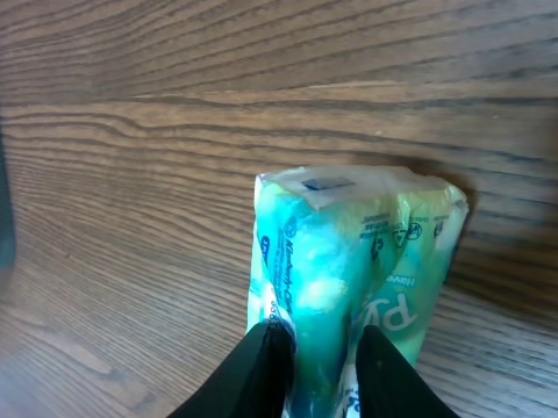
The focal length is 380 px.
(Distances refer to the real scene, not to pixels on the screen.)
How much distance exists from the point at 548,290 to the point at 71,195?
0.254m

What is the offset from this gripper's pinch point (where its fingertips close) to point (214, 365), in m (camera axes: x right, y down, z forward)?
(-0.039, 0.041, 0.088)

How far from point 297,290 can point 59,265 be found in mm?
251

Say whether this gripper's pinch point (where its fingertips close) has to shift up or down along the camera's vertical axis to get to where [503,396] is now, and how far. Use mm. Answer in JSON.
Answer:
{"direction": "down", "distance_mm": 20}

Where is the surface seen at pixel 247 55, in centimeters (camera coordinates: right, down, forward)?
(-1.2, -5.7, 14.2)

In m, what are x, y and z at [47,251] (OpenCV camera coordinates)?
(-0.163, 0.030, 0.283)

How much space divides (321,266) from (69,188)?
223 mm

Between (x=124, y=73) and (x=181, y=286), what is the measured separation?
108 millimetres

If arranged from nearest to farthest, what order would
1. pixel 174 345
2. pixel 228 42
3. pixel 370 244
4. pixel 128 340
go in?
pixel 370 244 < pixel 228 42 < pixel 174 345 < pixel 128 340

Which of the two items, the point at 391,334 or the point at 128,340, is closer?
the point at 391,334

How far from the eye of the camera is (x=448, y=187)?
0.317 feet

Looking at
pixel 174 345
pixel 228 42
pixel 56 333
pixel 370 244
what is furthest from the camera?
pixel 56 333

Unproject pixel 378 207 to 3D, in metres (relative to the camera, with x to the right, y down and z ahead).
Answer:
(0.022, 0.000, 0.081)

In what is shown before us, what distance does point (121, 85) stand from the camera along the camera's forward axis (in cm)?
19.5

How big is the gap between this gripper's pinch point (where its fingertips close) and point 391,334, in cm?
2.0

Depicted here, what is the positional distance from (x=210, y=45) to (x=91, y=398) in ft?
0.838

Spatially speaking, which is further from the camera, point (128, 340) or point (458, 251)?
point (128, 340)

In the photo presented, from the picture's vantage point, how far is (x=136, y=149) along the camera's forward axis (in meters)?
0.196

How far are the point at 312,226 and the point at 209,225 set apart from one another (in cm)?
10.3

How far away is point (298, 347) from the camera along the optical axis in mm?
80

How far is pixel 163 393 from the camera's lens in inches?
8.50

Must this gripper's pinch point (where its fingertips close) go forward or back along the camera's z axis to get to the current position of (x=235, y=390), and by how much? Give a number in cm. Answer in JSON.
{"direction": "back", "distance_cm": 3.3}

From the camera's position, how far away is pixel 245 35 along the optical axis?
141mm

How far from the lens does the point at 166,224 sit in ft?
0.622

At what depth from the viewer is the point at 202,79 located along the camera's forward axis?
0.159 metres

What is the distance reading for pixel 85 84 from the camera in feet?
0.710

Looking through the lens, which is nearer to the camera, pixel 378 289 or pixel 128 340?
pixel 378 289
